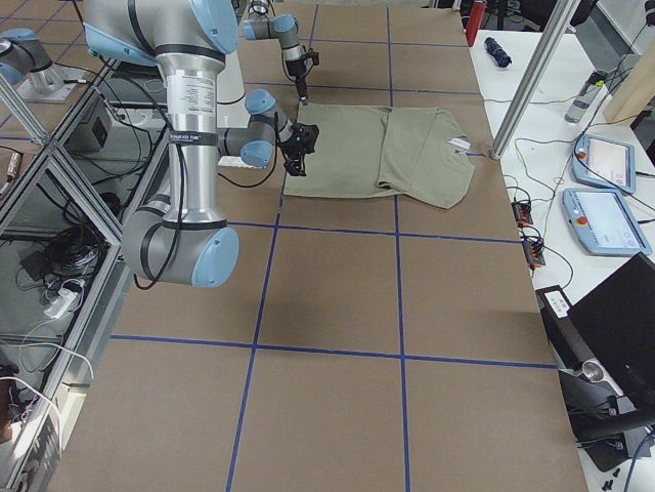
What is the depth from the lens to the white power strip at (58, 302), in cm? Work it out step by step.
Edges: (47, 314), (70, 291)
Actual size ≈ 16.0 cm
Size in the image = √((70 − 47)² + (314 − 291)²) = 33 px
Focal length ≈ 380 px
Depth = focal length × actual size ÷ size in the image = 380 × 16.0 ÷ 33 = 184.2 cm
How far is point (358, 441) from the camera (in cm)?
89.1
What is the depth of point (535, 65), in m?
1.13
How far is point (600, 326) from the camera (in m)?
0.92
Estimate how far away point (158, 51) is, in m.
0.63
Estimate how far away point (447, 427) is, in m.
0.91
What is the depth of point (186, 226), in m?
0.67
